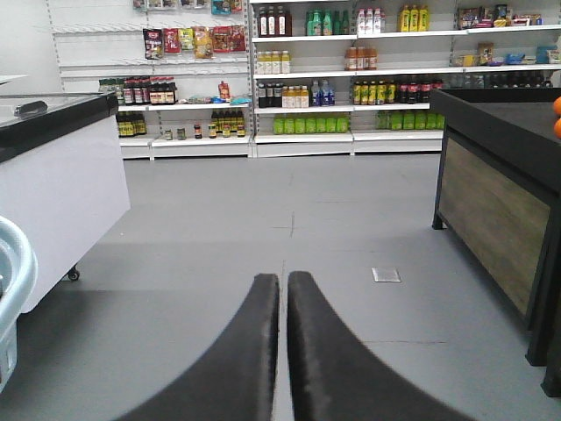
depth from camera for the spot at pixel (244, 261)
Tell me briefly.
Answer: 2.12 metres.
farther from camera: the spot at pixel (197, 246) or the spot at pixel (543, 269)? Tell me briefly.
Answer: The spot at pixel (197, 246), it's more distant.
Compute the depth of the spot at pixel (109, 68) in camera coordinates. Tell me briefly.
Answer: Roughly 4.10 metres.
